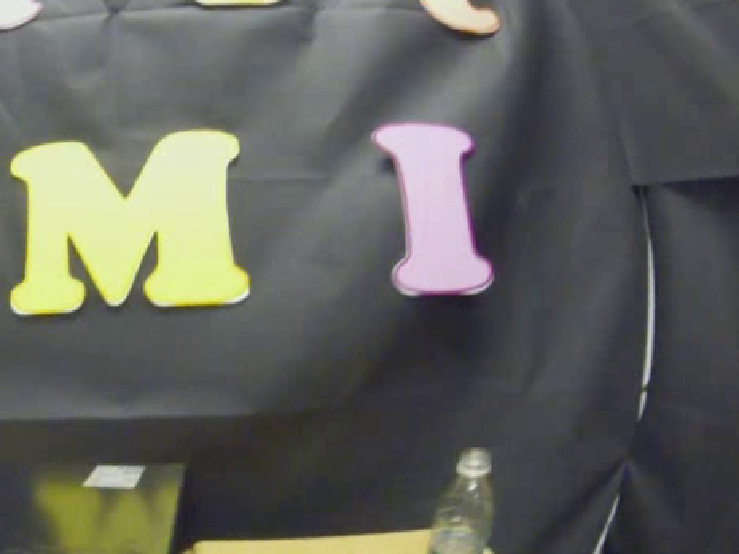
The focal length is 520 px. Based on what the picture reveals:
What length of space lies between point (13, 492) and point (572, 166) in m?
0.96

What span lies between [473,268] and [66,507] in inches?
25.55

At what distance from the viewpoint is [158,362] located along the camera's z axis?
656mm

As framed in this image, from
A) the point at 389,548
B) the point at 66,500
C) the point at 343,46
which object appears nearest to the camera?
the point at 66,500

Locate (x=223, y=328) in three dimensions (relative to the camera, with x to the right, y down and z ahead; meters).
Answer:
(-0.202, 0.081, 0.685)

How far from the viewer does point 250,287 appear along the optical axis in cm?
70.4

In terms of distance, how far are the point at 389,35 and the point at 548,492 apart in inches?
35.46

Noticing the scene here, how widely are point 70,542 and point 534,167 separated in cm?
85.6

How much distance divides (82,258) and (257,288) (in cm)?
26.0

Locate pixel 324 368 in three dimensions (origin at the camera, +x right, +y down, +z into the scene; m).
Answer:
(-0.063, 0.145, 0.708)

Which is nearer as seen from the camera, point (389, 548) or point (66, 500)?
point (66, 500)

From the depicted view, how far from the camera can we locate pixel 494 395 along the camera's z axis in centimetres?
77.9

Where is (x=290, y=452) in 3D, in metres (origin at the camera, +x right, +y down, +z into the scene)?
(-0.105, 0.285, 0.688)

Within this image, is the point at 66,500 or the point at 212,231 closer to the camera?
the point at 66,500

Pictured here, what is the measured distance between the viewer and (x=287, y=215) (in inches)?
28.68

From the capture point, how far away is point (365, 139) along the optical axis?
2.506 ft

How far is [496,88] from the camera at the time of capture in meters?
0.81

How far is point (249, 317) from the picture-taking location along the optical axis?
0.69 meters

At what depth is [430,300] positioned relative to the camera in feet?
2.48

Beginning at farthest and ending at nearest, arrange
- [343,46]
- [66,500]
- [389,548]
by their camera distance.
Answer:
[343,46], [389,548], [66,500]

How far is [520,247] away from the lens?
2.636ft

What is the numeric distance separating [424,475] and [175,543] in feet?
1.68

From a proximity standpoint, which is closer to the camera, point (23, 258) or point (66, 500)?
point (66, 500)
